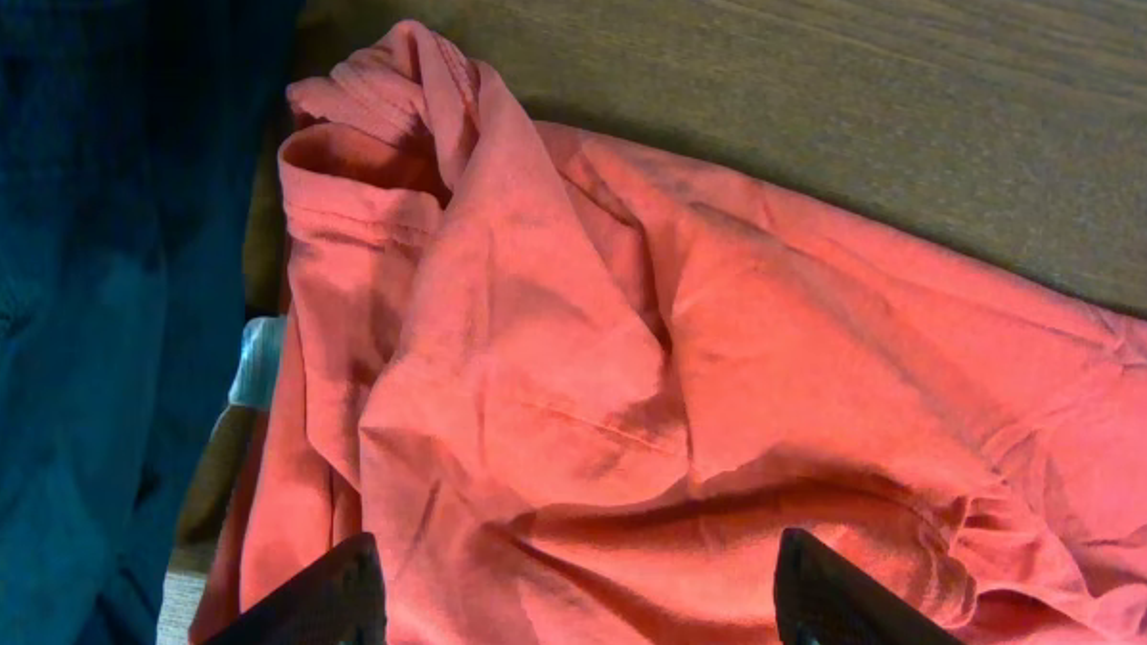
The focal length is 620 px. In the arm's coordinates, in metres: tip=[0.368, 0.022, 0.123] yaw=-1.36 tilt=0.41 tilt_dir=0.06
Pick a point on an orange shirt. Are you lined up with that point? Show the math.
Orange shirt: at (602, 383)
Going straight down, the gripper lands at: (557, 426)
Gap right in the picture ≈ 0.014 m
Gap up in the picture ≈ 0.014 m
Picture right, in the arm's axes = (cos(yaw), sin(yaw)) = (cos(-1.36), sin(-1.36)) = (0.209, -0.978)
Picture up, in the arm's axes = (-sin(yaw), cos(yaw)) = (0.978, 0.209)
Move = gap right · picture right + gap up · picture up = 0.014 · (0.209, -0.978) + 0.014 · (0.978, 0.209) = (0.017, -0.011) m
New position = tip + move = (0.368, 0.022) + (0.017, -0.011) = (0.385, 0.011) m
Length of the move = √(0.017² + (-0.011)²) = 0.02025 m
Lined up (within 0.02 m)? 0.02025 ≥ 0.02, so no
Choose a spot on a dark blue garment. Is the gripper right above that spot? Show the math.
Dark blue garment: at (85, 286)
Going straight down, the gripper lands at: (557, 426)
Gap right in the picture ≈ -0.120 m
Gap up in the picture ≈ 0.044 m
Picture right, in the arm's axes = (cos(yaw), sin(yaw)) = (cos(-1.36), sin(-1.36)) = (0.209, -0.978)
Picture up, in the arm's axes = (-sin(yaw), cos(yaw)) = (0.978, 0.209)
Move = gap right · picture right + gap up · picture up = -0.120 · (0.209, -0.978) + 0.044 · (0.978, 0.209) = (0.018, 0.127) m
New position = tip + move = (0.368, 0.022) + (0.018, 0.127) = (0.386, 0.149) m
Length of the move = √(0.018² + 0.127²) = 0.128 m
Lined up (within 0.02 m)? 0.128 ≥ 0.02, so no
